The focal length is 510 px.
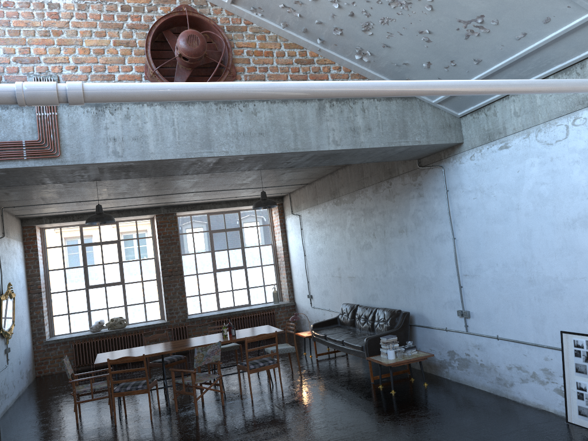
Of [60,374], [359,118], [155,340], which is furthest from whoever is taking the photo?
[155,340]

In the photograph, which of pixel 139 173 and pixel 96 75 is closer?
pixel 96 75

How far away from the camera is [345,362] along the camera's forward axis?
987cm

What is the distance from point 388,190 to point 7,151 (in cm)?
598

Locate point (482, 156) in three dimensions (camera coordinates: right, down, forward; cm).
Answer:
(246, -83, 663)

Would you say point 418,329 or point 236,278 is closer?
point 418,329

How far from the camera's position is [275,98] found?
277 cm

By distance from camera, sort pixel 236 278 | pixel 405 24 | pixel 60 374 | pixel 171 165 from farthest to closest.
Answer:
pixel 236 278
pixel 60 374
pixel 171 165
pixel 405 24

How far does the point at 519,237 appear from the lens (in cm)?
615

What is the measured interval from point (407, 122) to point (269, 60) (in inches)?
77.7

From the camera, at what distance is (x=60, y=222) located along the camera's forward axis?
12.9 metres

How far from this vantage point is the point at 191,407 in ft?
26.3

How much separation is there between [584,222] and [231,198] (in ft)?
32.0

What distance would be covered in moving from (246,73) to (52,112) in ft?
7.31

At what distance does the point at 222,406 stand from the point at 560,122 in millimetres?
6069

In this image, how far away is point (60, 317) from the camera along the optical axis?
13415 mm

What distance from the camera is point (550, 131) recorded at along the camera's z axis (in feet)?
18.3

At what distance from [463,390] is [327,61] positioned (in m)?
4.90

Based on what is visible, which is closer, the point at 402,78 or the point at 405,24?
the point at 405,24

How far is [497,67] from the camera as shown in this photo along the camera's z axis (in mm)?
5628

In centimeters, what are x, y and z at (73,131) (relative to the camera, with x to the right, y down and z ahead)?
(-233, -94, 540)

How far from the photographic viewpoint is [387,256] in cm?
928

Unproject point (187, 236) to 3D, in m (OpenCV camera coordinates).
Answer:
(-3.07, 0.46, 14.68)
